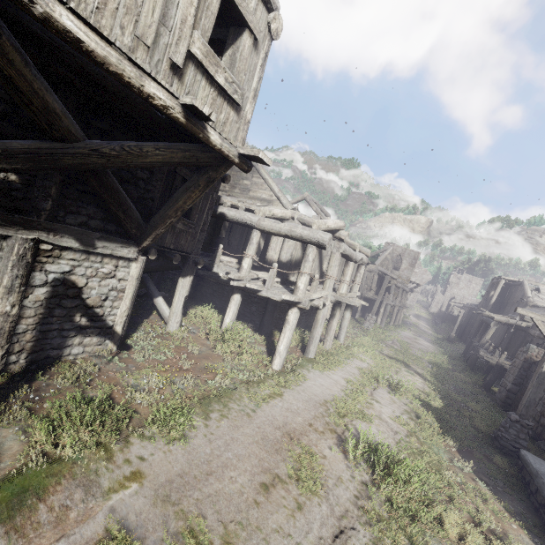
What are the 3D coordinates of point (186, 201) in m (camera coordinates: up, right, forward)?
(1.59, -1.93, 6.34)

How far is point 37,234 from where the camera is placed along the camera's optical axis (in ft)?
17.0

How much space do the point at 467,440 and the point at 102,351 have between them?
11.5 m

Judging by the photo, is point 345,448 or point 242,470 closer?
point 242,470

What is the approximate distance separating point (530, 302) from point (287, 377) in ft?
119

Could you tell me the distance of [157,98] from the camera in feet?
13.3

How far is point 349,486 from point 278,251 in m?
8.96

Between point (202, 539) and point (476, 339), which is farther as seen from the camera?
point (476, 339)

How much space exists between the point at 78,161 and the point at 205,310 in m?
8.18

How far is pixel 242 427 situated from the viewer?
19.5 feet

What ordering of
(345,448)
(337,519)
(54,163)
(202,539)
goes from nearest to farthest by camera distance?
(202,539) < (54,163) < (337,519) < (345,448)

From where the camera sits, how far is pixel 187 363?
8.01 meters

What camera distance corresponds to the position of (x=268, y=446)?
566cm

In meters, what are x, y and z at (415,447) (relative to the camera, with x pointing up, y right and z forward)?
(-4.54, 3.72, 7.29)

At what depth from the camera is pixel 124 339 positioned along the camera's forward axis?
26.9 ft

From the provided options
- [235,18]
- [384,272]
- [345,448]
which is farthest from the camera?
[384,272]

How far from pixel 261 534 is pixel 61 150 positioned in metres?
6.30

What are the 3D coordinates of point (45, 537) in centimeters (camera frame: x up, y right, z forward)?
(-301, -258, 319)

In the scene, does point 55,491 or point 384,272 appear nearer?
point 55,491

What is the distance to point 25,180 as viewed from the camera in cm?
488

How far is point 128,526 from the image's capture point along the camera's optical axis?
11.6 ft

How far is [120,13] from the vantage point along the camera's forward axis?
11.3ft

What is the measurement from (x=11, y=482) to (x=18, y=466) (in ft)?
0.84
